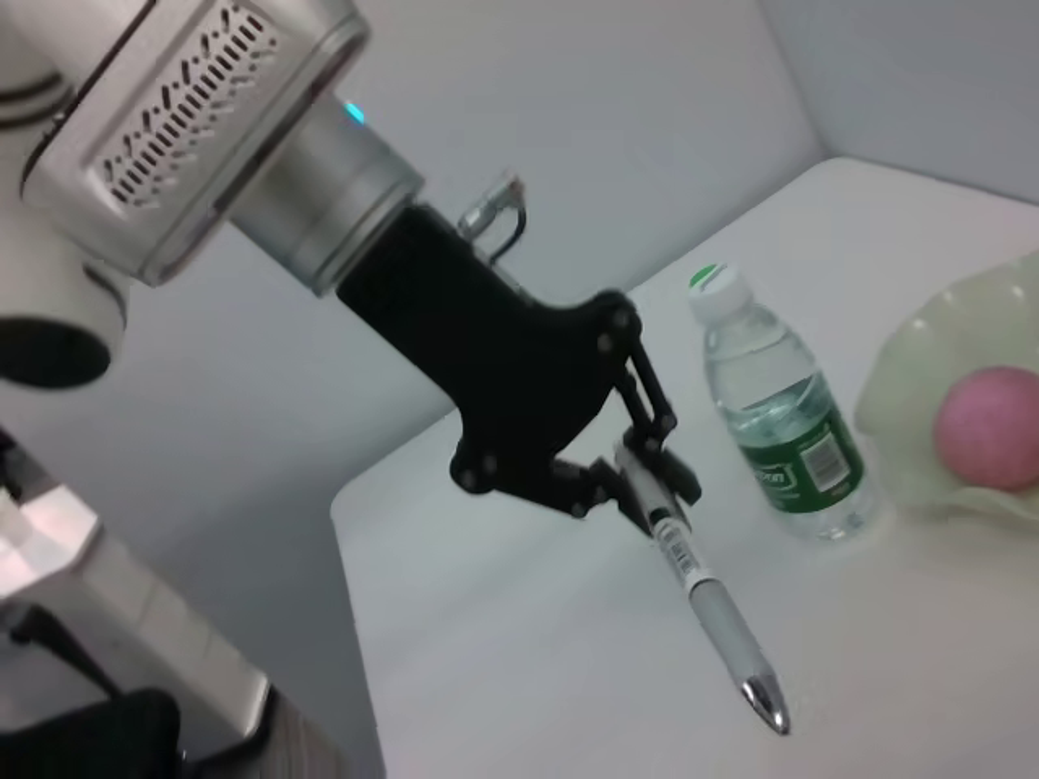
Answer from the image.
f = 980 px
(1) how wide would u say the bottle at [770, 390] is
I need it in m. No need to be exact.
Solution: About 0.06 metres.
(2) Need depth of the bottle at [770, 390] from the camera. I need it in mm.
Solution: About 524 millimetres.
